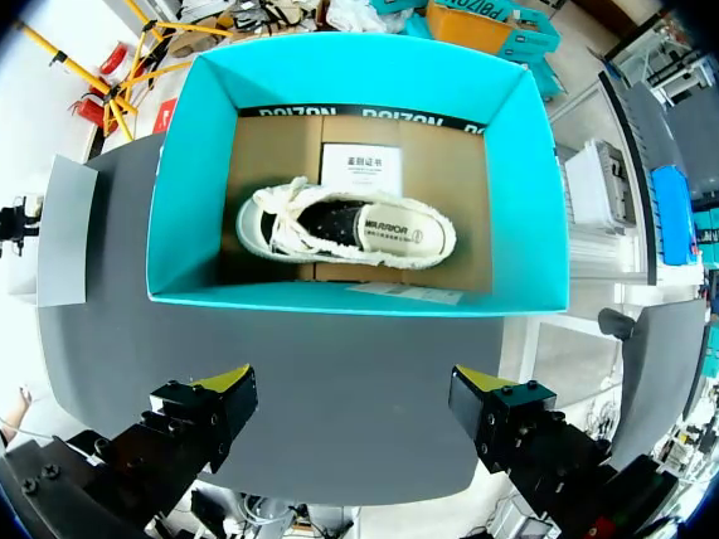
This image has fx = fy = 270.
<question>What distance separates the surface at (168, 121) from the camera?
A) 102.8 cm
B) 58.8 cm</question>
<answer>A) 102.8 cm</answer>
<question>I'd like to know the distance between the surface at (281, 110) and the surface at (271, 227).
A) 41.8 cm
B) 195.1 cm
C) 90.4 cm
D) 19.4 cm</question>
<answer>D) 19.4 cm</answer>
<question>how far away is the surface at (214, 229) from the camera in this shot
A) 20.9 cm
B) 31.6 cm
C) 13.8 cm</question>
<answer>B) 31.6 cm</answer>
